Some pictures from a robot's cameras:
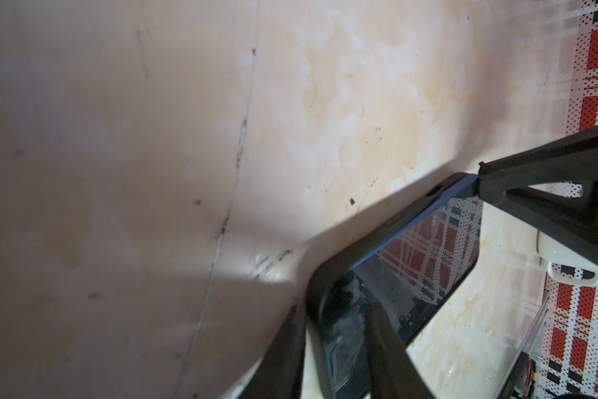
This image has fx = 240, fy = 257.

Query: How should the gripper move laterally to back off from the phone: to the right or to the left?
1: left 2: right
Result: 1
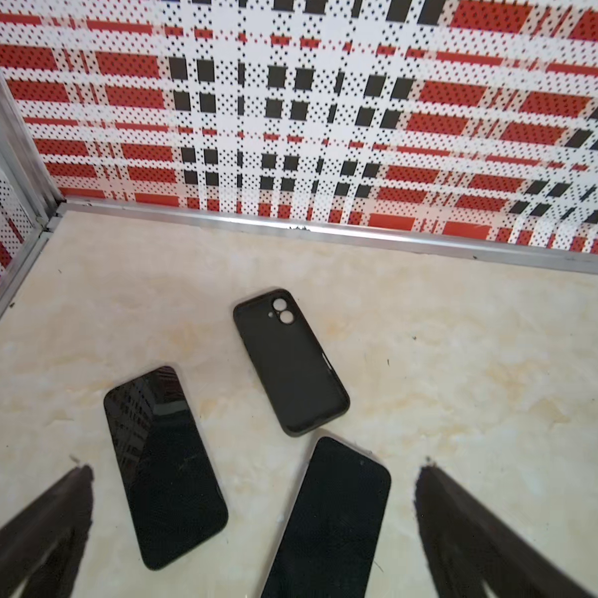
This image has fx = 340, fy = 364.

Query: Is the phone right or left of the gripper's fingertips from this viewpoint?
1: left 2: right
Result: 1
